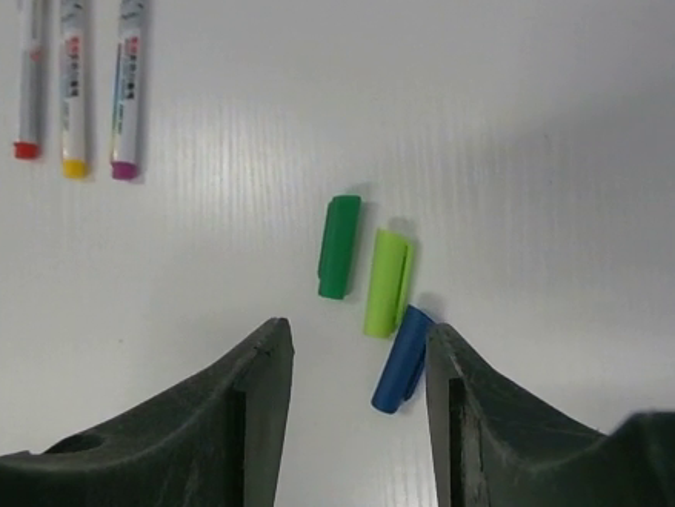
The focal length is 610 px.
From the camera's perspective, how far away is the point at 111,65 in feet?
0.977

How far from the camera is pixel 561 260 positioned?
214 millimetres

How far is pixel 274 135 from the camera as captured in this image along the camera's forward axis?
10.32 inches

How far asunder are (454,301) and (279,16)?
144 millimetres

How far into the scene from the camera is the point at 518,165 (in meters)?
0.221

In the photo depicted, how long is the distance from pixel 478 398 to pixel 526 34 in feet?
0.574

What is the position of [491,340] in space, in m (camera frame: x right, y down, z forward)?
(0.058, 0.033, 0.223)

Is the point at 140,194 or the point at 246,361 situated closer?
the point at 246,361

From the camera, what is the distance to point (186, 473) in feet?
0.234

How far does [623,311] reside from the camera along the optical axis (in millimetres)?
205

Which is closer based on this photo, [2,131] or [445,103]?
[445,103]

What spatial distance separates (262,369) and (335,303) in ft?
0.446

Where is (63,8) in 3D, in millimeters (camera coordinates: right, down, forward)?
(-131, -118, 301)

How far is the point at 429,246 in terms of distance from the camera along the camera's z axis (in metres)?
0.234

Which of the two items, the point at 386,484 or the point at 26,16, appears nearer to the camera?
the point at 386,484

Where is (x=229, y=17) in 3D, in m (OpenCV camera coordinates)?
(-0.047, -0.105, 0.273)

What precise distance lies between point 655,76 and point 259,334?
167 mm

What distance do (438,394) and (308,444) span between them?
15.4 cm

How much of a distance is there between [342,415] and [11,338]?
7.17 inches

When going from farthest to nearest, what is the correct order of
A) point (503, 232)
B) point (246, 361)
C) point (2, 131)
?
point (2, 131)
point (503, 232)
point (246, 361)

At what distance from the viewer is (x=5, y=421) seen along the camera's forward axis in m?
0.315

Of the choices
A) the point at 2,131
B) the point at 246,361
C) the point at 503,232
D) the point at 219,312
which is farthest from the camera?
the point at 2,131

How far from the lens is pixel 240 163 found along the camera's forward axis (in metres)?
0.268
